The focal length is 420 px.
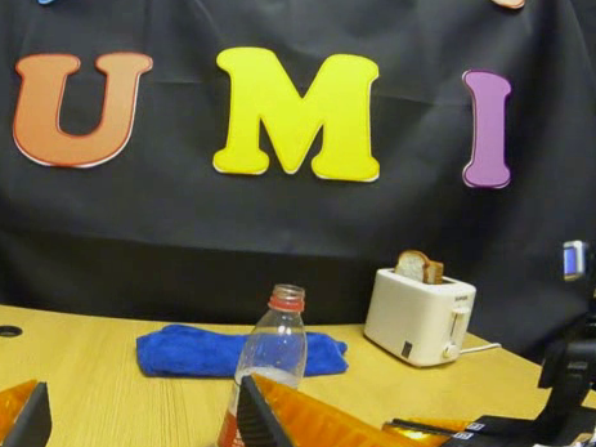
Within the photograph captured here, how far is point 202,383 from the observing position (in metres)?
0.530

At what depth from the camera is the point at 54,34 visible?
69.7cm

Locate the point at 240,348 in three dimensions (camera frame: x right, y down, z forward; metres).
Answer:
(-0.082, 0.227, 0.625)

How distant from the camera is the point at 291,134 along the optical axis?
80.9 centimetres

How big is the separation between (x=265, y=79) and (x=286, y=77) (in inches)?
1.76

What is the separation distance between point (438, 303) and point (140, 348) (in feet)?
1.628

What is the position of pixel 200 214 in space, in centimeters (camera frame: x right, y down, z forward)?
(-18.5, -1.9, 75.9)

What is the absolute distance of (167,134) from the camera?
0.749 metres

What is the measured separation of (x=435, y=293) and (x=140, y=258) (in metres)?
0.545

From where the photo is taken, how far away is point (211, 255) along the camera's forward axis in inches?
30.09

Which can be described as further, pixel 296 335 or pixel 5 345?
pixel 5 345

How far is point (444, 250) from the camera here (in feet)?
2.994

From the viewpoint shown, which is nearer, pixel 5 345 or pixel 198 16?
pixel 5 345

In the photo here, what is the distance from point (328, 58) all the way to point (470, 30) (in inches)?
18.27

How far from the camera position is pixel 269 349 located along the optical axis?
1.016ft

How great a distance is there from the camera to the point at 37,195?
66.2cm

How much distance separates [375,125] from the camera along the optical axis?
2.808ft

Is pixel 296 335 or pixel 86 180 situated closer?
pixel 296 335

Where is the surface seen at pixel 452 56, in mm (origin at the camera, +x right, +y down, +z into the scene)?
(429, -452, 911)

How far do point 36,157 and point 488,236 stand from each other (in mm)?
1037

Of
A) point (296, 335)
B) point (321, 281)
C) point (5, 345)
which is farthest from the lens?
point (321, 281)

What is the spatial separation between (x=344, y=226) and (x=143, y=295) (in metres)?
0.432

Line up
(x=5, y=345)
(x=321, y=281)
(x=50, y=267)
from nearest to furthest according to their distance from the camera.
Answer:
1. (x=5, y=345)
2. (x=50, y=267)
3. (x=321, y=281)
